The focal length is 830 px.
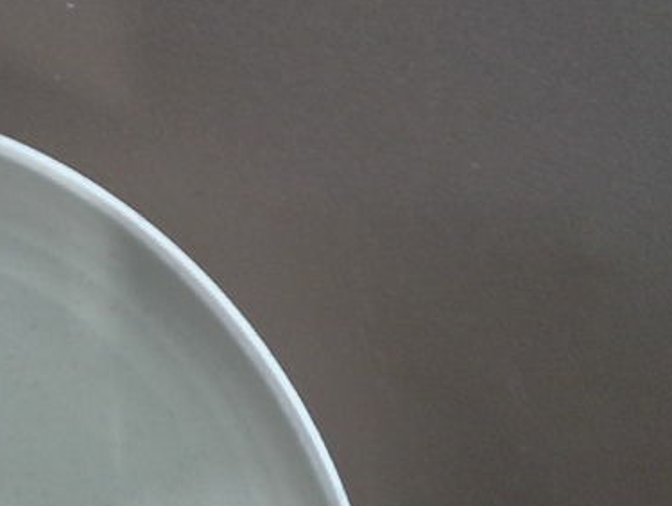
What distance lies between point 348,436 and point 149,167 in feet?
0.213

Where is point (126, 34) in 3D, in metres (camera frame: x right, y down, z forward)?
(-0.041, -0.043, 0.158)

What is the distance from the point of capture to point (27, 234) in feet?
0.504

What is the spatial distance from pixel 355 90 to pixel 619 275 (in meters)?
0.060

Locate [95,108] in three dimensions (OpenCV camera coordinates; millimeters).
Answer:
(-47, -28, 159)

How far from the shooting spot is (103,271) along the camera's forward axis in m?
0.154

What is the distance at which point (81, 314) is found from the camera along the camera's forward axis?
15.7 cm

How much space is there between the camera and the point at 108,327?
15.7 cm

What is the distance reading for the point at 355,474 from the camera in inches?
6.47

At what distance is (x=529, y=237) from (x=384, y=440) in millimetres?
47

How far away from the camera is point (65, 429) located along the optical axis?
0.161 m

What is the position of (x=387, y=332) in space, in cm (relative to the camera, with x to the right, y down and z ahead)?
(1.0, 1.5, 16.1)

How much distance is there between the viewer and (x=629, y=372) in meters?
0.161

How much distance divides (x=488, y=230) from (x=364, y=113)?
0.032 m

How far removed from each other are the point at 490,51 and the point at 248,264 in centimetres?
6.1

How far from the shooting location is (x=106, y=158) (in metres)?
0.160

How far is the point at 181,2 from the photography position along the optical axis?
15.7 centimetres

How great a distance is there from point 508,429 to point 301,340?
1.66 inches
